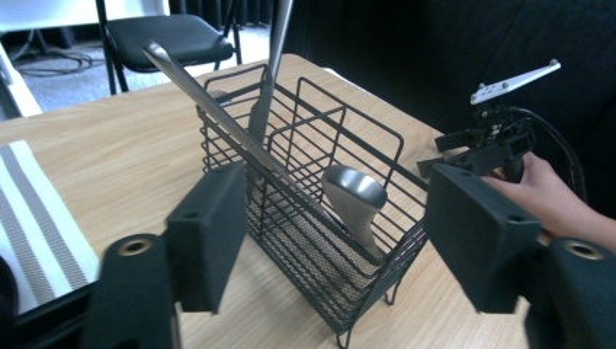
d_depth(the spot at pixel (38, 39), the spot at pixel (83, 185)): 133 cm.
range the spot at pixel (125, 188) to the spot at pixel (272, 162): 23 cm.
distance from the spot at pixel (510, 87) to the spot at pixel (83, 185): 48 cm.
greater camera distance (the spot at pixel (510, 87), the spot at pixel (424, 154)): The spot at pixel (424, 154).
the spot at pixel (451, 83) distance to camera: 126 cm.
